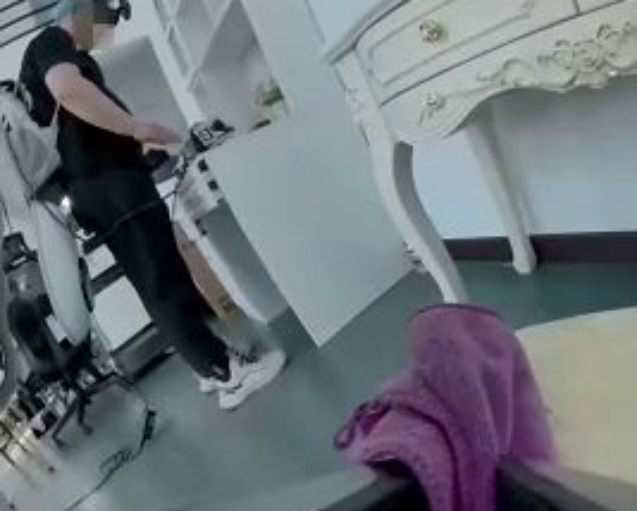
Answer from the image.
Measured from the camera, the cloth at (461, 435) is 9.5 centimetres away.
The scene depth at pixel (306, 196) is 133.4 centimetres.
Comparing how far pixel (203, 481) and pixel (261, 32) are from the camera, the farther is pixel (261, 32).
The range from the camera to pixel (409, 230) is 76.7 centimetres.
Of pixel (547, 75) and pixel (471, 213), the more distant from the viewpoint is pixel (471, 213).
